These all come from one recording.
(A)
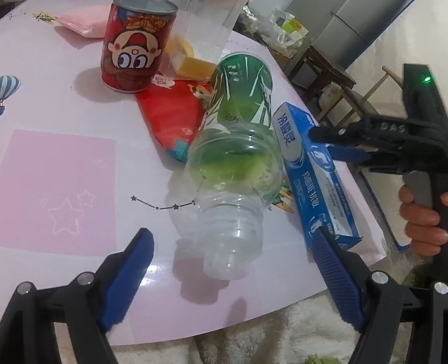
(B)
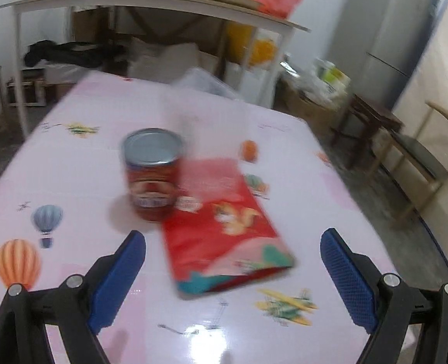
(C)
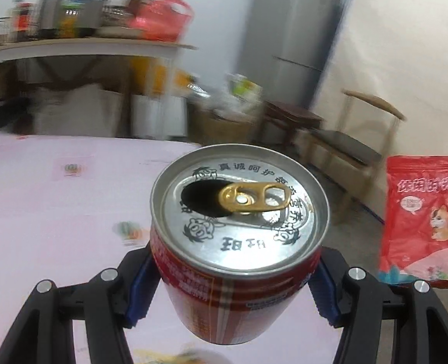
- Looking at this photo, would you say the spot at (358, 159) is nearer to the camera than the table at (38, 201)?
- No.
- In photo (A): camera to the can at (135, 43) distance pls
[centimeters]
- 17.3 cm.
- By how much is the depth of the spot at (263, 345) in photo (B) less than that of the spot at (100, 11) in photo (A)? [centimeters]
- 7.7 cm.
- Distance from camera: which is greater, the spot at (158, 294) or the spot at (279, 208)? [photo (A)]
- The spot at (279, 208).
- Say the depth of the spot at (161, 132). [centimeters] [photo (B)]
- 25.1 cm.
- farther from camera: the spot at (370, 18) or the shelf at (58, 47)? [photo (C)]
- The spot at (370, 18).
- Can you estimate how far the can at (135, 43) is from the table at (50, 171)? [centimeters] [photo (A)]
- 12.7 cm.
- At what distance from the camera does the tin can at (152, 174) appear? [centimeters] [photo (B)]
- 21.9 cm.
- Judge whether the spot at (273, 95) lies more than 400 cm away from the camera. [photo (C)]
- No.
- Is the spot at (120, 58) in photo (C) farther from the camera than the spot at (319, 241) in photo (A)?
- Yes.
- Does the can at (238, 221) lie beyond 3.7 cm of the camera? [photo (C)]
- Yes.
